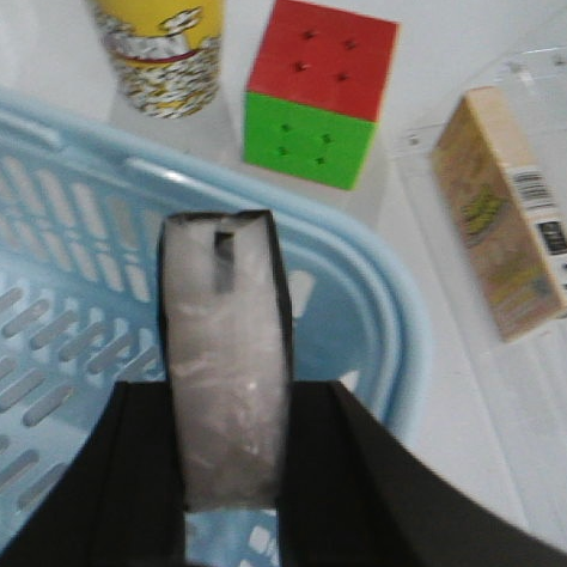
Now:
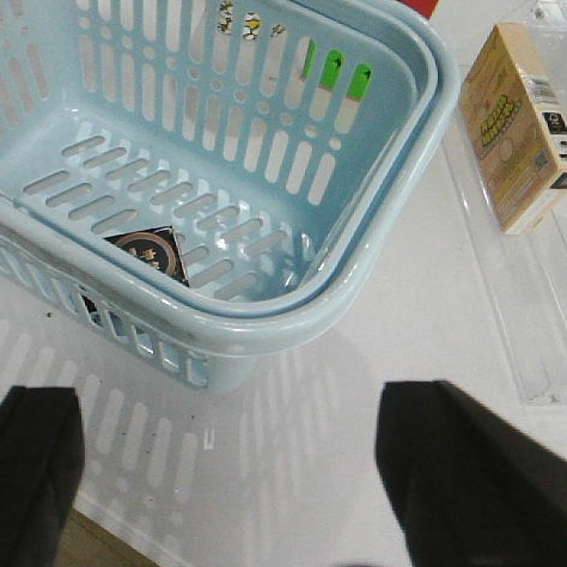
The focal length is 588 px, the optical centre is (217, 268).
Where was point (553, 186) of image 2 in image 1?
[560, 317]
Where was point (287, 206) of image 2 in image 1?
hidden
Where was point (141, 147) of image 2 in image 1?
[68, 296]
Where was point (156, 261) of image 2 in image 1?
hidden
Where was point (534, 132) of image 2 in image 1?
[529, 248]
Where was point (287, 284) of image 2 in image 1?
hidden
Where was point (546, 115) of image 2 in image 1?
[541, 227]
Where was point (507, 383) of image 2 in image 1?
hidden
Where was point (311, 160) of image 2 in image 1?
hidden
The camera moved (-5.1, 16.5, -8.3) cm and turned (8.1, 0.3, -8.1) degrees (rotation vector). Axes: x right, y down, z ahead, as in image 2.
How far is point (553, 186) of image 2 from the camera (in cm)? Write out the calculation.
Same point in image 1: (560, 317)
Lens distortion: small
With the camera's turn undone = (560, 317) rotated by (-8.1, -0.3, 8.1) degrees = (549, 451)
Disparity in y = 451 - 186 = 265 px
Pixels from centre = 451 - 268 = 183 px
Depth = (focal length * move down - pixels from centre * move ahead) / disparity = (588 * 16.5 - 183 * (-8.3)) / 265 = (9702 - (-1518.9)) / 265 = 11220.9 / 265 = 42.3 cm
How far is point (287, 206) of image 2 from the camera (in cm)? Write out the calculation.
Same point in image 1: hidden, so can't triangulate
Estimated depth ≈ 46.6 cm
